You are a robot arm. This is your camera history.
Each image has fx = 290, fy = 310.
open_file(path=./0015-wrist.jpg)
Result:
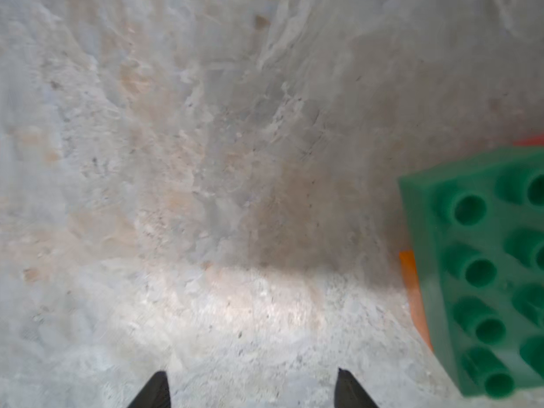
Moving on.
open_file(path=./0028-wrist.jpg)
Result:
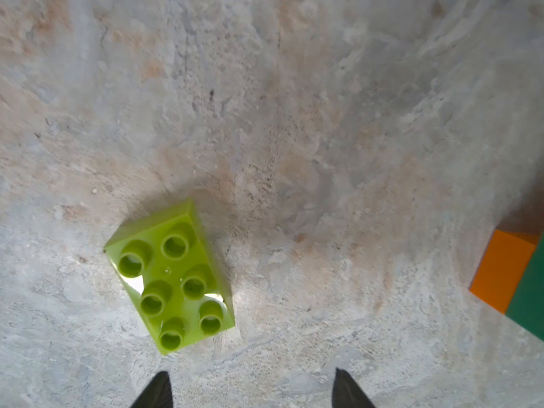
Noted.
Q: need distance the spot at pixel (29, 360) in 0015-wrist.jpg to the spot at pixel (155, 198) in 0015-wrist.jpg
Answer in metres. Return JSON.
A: {"answer_m": 0.119}
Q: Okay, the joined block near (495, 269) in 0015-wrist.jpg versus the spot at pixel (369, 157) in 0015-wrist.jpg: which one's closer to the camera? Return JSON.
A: {"answer": "joined block near (495, 269) in 0015-wrist.jpg"}
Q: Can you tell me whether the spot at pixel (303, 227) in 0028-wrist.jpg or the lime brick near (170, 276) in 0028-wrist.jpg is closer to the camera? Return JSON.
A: {"answer": "lime brick near (170, 276) in 0028-wrist.jpg"}
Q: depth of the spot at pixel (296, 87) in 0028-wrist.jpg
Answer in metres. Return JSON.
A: {"answer_m": 0.114}
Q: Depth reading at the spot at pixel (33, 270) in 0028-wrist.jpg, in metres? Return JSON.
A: {"answer_m": 0.113}
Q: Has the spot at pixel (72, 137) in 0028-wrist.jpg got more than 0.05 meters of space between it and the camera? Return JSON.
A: {"answer": true}
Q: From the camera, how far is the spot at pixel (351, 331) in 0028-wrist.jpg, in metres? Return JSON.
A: {"answer_m": 0.152}
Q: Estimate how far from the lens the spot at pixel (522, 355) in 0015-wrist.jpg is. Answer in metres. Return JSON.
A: {"answer_m": 0.086}
